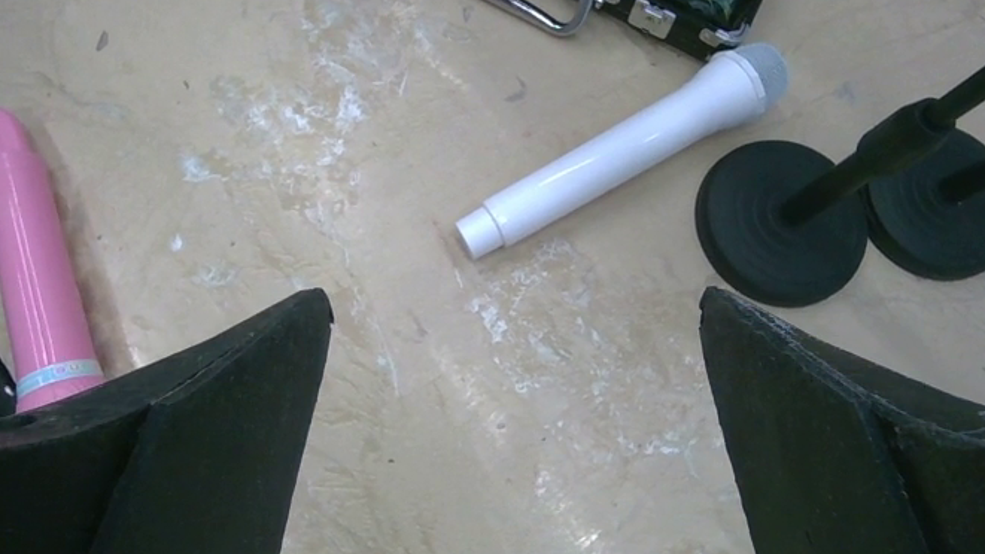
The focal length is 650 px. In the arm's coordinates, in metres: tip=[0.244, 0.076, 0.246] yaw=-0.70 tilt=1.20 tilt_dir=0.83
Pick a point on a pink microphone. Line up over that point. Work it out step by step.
Pink microphone: at (52, 349)
Going straight down, the gripper lands at: (477, 427)
Error right in the image ~ -0.216 m
Error up in the image ~ 0.033 m
Image right, in the arm's axes = (cos(yaw), sin(yaw)) = (cos(-0.70), sin(-0.70)) = (0.765, -0.644)
Image up, in the arm's axes = (-sin(yaw), cos(yaw)) = (0.644, 0.765)
Move = error right * image right + error up * image up = -0.216 * (0.765, -0.644) + 0.033 * (0.644, 0.765) = (-0.144, 0.164) m
Goal = tip + move = (0.244, 0.076) + (-0.144, 0.164) = (0.100, 0.240) m
Distance to move = sqrt((-0.144)**2 + 0.164**2) = 0.218 m
Lined up before the move (within 0.02 m)? 0.218 >= 0.02, so no
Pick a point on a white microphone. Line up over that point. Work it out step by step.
White microphone: at (736, 85)
Going straight down, the gripper lands at: (477, 427)
Error right in the image ~ 0.152 m
Error up in the image ~ 0.196 m
Image right, in the arm's axes = (cos(yaw), sin(yaw)) = (cos(-0.70), sin(-0.70)) = (0.765, -0.644)
Image up, in the arm's axes = (-sin(yaw), cos(yaw)) = (0.644, 0.765)
Move = error right * image right + error up * image up = 0.152 * (0.765, -0.644) + 0.196 * (0.644, 0.765) = (0.243, 0.052) m
Goal = tip + move = (0.244, 0.076) + (0.243, 0.052) = (0.487, 0.128) m
Distance to move = sqrt(0.243**2 + 0.052**2) = 0.249 m
Lined up before the move (within 0.02 m)? 0.249 >= 0.02, so no
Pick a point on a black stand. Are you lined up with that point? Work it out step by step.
Black stand: at (781, 230)
Going straight down, the gripper lands at: (477, 427)
Error right in the image ~ 0.184 m
Error up in the image ~ 0.116 m
Image right, in the arm's axes = (cos(yaw), sin(yaw)) = (cos(-0.70), sin(-0.70)) = (0.765, -0.644)
Image up, in the arm's axes = (-sin(yaw), cos(yaw)) = (0.644, 0.765)
Move = error right * image right + error up * image up = 0.184 * (0.765, -0.644) + 0.116 * (0.644, 0.765) = (0.215, -0.030) m
Goal = tip + move = (0.244, 0.076) + (0.215, -0.030) = (0.459, 0.046) m
Distance to move = sqrt(0.215**2 + (-0.030)**2) = 0.217 m
Lined up (within 0.02 m)? 0.217 >= 0.02, so no
